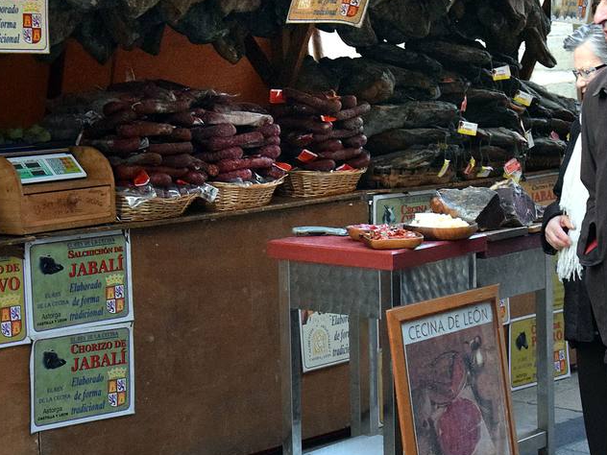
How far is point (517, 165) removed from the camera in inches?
211

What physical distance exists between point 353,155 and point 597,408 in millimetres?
1890

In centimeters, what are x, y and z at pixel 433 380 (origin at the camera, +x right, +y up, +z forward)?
(44, -52, 429)

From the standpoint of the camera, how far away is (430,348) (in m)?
4.28

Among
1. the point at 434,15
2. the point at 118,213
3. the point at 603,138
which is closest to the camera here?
the point at 603,138

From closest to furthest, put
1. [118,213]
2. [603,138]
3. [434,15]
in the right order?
[603,138] < [118,213] < [434,15]

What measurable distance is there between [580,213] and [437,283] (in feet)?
1.90

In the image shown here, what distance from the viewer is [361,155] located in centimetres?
603

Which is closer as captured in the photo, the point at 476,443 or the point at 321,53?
the point at 476,443

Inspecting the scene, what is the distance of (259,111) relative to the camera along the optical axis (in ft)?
18.7

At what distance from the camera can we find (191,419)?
523 centimetres

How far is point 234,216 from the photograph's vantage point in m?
5.33

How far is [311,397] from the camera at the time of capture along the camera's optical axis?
576cm

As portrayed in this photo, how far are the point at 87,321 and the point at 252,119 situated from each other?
4.12 ft

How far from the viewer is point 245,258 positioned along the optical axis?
5.40m

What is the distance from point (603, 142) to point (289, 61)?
9.09ft

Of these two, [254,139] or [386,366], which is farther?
[254,139]

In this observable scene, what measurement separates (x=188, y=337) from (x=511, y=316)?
2009 mm

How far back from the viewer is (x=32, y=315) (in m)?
4.65

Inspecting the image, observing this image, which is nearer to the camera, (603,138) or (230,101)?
(603,138)

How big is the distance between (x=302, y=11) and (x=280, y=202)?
882 millimetres

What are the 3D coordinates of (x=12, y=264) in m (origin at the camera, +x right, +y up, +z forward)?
(-1.08, -0.14, 4.59)

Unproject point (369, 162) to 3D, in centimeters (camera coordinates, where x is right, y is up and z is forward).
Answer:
(32, 32, 609)
